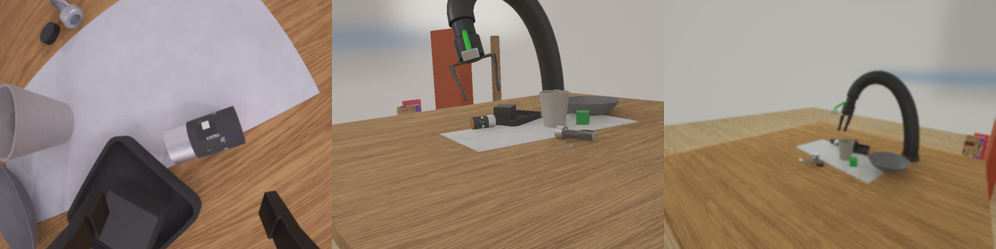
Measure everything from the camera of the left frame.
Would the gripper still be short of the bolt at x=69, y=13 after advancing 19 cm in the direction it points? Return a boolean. False
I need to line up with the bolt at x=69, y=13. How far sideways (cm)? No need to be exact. Left 15 cm
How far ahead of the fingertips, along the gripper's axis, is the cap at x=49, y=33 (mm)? 175 mm
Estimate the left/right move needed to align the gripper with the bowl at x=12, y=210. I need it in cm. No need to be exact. Left 35 cm
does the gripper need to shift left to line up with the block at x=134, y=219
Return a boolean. True
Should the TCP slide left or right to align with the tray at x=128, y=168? Left
